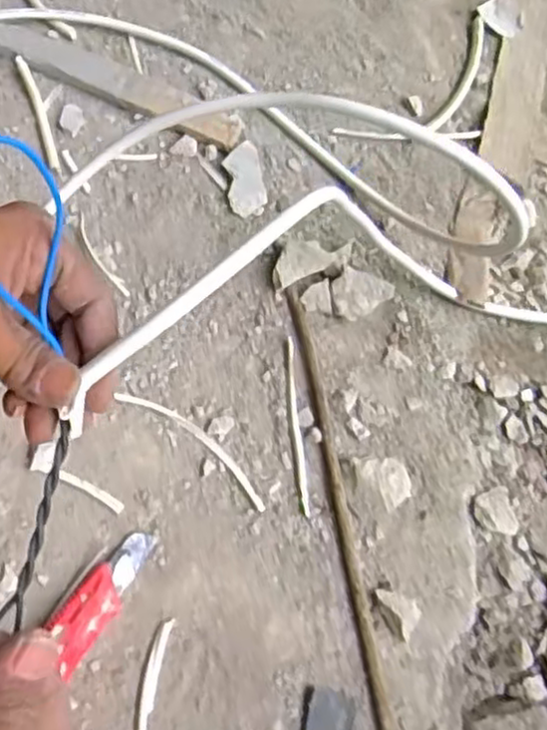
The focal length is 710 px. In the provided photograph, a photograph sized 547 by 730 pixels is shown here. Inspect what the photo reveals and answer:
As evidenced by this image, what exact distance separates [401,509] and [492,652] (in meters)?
0.122

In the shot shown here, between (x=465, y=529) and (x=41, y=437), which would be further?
(x=465, y=529)

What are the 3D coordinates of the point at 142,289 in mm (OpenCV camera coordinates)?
(-103, -60, 548)

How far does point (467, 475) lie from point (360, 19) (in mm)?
395

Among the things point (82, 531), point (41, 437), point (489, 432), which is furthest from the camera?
point (489, 432)

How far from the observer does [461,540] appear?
557 millimetres

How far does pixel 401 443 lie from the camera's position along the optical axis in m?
0.559

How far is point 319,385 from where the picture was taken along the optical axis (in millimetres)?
556

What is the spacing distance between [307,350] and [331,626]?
0.621ft

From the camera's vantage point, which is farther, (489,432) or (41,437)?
(489,432)

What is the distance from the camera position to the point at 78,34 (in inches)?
22.89

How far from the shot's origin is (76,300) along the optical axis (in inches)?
12.01

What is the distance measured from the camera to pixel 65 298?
30.6cm

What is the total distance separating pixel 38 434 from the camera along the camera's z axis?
0.307 metres

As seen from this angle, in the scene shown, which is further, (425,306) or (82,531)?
(425,306)

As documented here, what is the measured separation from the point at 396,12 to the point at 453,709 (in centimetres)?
55.3

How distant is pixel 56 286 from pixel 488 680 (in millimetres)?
445

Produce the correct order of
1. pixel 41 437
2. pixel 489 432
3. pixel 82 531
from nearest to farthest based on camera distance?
pixel 41 437 < pixel 82 531 < pixel 489 432

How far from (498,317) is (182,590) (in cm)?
31.6

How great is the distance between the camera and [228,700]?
0.520m

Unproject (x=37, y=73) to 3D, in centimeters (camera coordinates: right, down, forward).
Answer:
(-20.3, -25.1, 56.5)

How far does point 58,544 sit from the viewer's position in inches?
20.33

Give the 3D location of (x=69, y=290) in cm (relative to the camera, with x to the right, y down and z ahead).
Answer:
(-9.0, -3.3, 30.4)
